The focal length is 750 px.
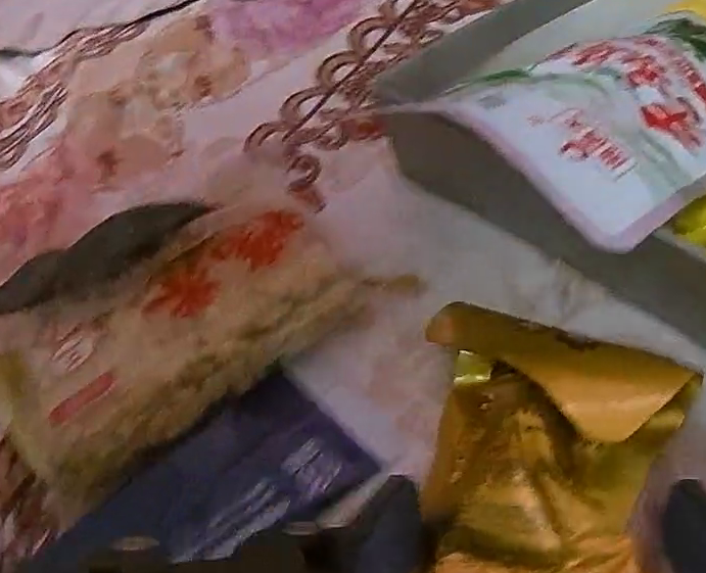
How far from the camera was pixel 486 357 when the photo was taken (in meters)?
0.153

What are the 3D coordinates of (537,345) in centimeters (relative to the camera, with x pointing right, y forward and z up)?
(3.6, 14.6, -1.2)

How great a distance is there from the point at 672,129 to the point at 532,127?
0.146 ft

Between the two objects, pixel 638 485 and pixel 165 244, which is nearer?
pixel 638 485

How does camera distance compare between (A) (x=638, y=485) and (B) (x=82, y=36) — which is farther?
(B) (x=82, y=36)

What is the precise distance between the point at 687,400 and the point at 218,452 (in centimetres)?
11.2

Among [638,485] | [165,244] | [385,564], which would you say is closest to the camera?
[385,564]

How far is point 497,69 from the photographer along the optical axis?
0.879ft

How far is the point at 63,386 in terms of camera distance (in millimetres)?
200

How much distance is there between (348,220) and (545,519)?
0.465ft

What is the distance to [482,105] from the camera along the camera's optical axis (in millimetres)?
176

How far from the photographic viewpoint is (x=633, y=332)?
0.182 m

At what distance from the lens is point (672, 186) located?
6.63 inches

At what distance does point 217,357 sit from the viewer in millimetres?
192

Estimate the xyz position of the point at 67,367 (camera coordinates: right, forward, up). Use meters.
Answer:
(-0.081, 0.203, -0.021)

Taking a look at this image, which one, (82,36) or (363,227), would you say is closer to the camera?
(363,227)

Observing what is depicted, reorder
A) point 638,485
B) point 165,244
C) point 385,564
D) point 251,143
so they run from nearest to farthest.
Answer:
point 385,564, point 638,485, point 165,244, point 251,143

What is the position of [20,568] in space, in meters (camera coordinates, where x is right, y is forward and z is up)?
(-0.091, 0.179, -0.070)

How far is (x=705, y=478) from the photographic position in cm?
14.9

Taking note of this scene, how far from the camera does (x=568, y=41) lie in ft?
0.918

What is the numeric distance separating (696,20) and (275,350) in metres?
0.192

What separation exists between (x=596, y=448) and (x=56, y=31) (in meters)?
0.402
